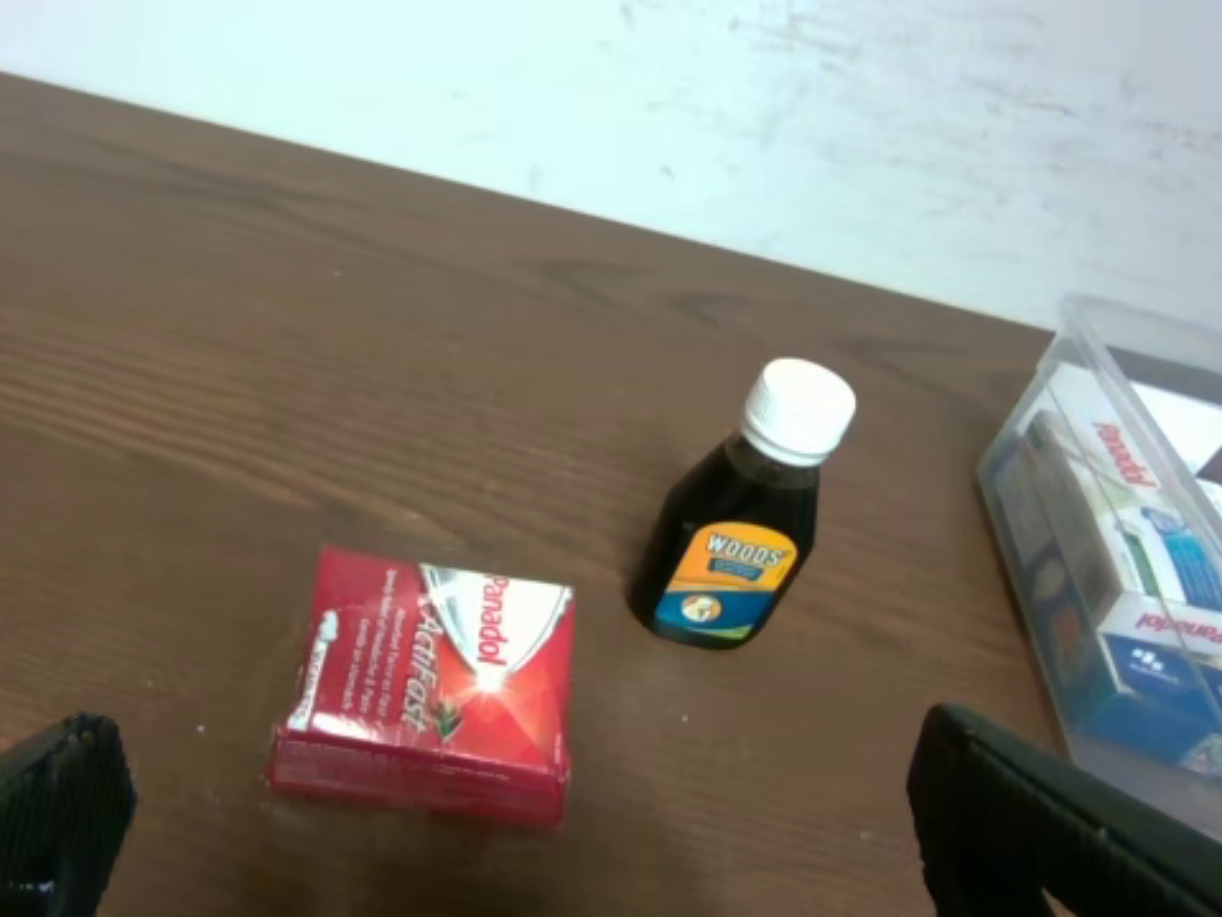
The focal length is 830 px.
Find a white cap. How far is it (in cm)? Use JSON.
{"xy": [803, 398], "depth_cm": 25.1}
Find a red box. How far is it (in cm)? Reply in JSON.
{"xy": [428, 717], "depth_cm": 23.3}
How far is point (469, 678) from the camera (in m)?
0.242
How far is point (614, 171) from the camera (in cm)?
57.7
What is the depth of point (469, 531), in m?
0.337
